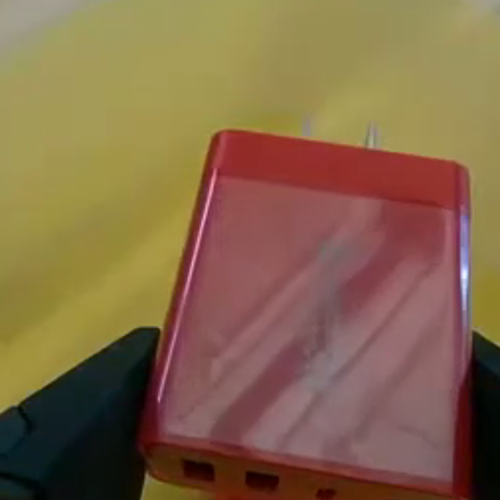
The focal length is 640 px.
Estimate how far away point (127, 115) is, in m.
0.22
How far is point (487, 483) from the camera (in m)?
0.09
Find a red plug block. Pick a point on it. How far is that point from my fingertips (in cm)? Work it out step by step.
Where the fingertips would meet: pixel (296, 357), depth ≈ 11.0 cm
Red plug block: pixel (307, 410), depth ≈ 8.4 cm
Forward = object depth − fingertip depth = 8.4 − 11.0 = -2.6 cm
Right of the fingertips ≈ -0.1 cm
Down from the fingertips ≈ 0.2 cm
Total distance = √(forward² + right² + down²) = √((-2.6)² + (-0.1)² + 0.2²) = 2.6 cm
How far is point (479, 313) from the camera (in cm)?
19.1
